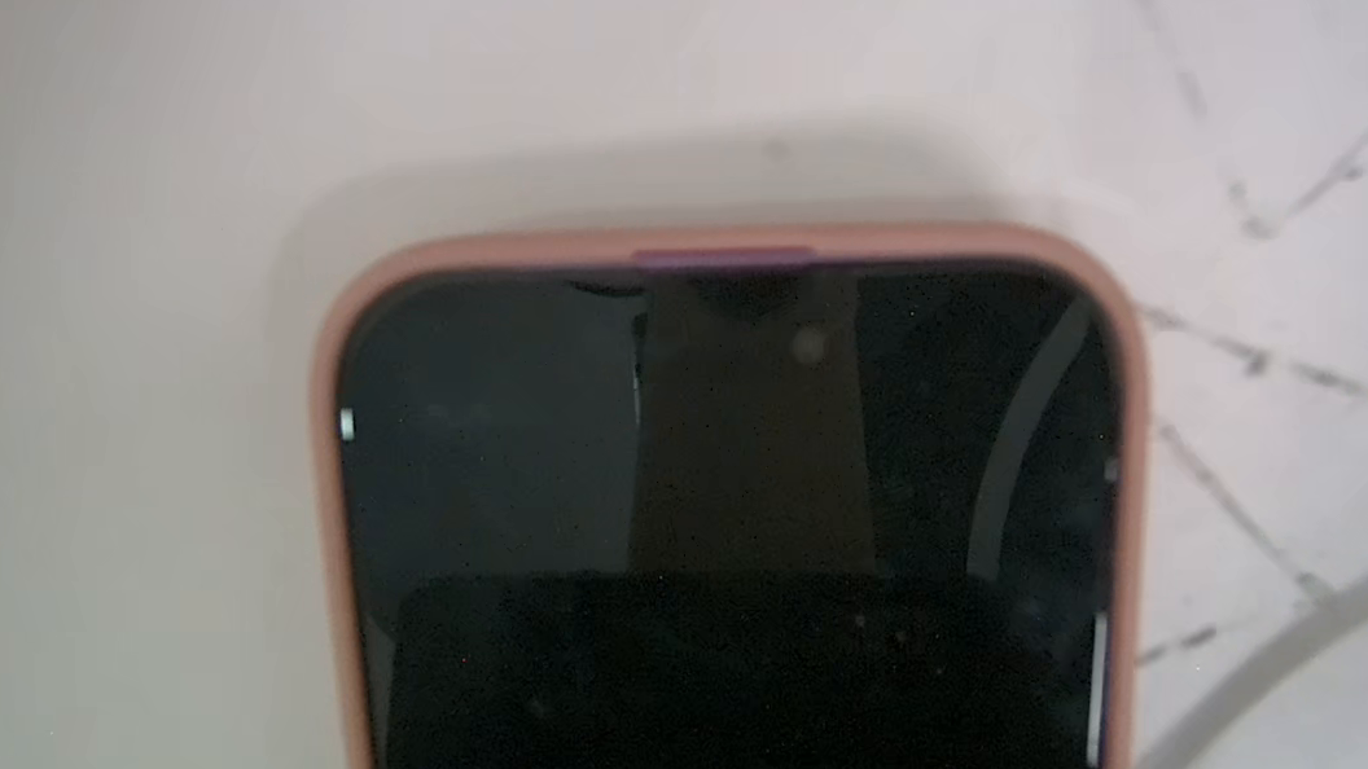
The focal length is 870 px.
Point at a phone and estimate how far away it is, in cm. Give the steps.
Position in the image: (729, 491)
Opposite edges: (346, 728), (1127, 728)
Size in the image = 1127 - 346 = 781 px
Physical size ≈ 7.3 cm
Depth = focal length · physical size / size in the image = 870 · 7.3 / 781 = 8.1 cm
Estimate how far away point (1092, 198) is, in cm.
8.4
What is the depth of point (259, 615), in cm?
8.7
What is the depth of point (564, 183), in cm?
8.2
